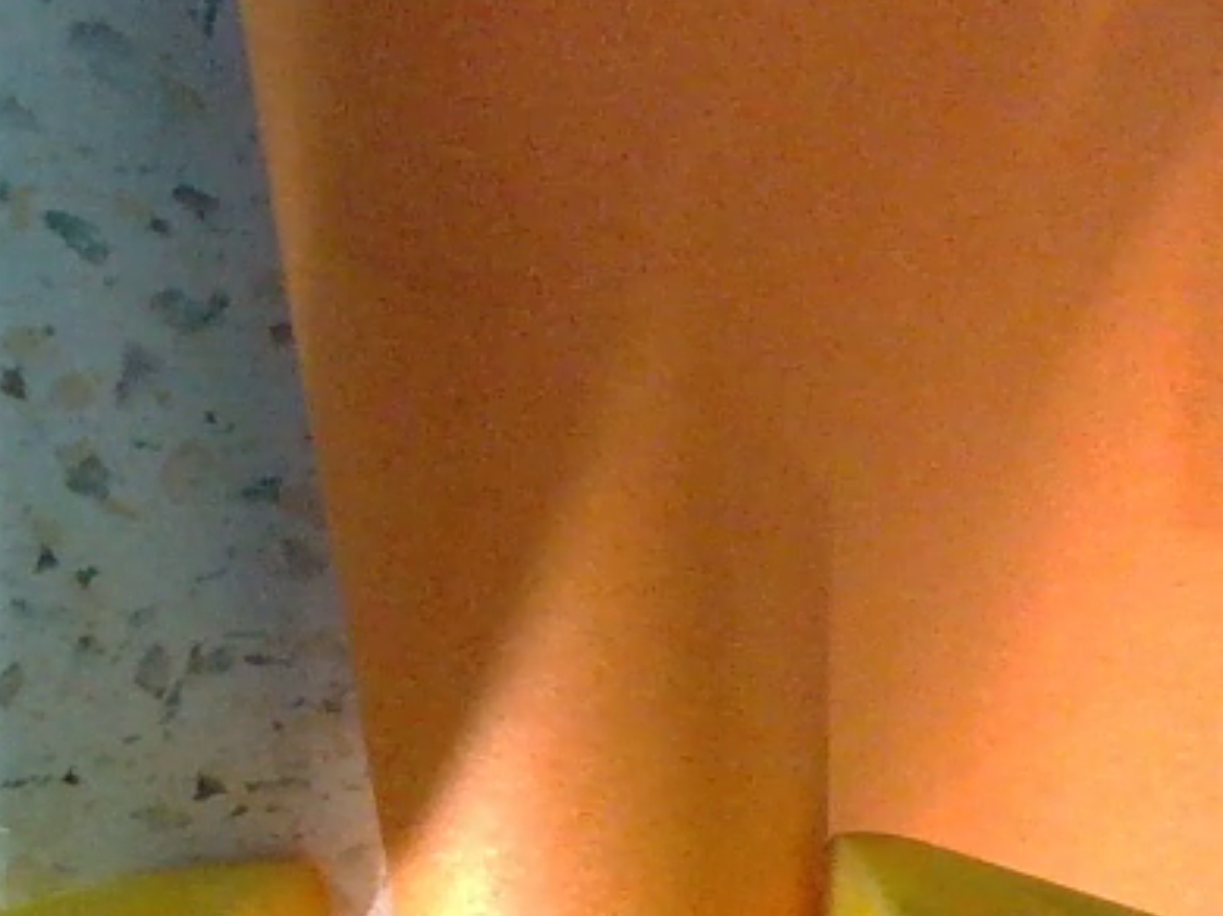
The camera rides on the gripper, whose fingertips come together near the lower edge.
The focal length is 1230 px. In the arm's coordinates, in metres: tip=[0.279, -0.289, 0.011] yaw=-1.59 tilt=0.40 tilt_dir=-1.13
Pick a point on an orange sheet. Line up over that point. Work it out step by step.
Orange sheet: at (798, 101)
Going straight down, the gripper lands at: (546, 895)
Gap right in the picture ≈ 0.018 m
Gap up in the picture ≈ 0.057 m
Picture right, in the arm's axes = (cos(yaw), sin(yaw)) = (cos(-1.59), sin(-1.59)) = (-0.019, -1.000)
Picture up, in the arm's axes = (-sin(yaw), cos(yaw)) = (1.000, -0.019)
Move = gap right × picture right + gap up × picture up = 0.018 × (-0.019, -1.000) + 0.057 × (1.000, -0.019) = (0.057, -0.019) m
New position = tip + move = (0.279, -0.289) + (0.057, -0.019) = (0.336, -0.308) m
Length of the move = √(0.057² + (-0.019)²) = 0.060 m
Lined up before the move (within 0.02 m)? 0.060 ≥ 0.02, so no
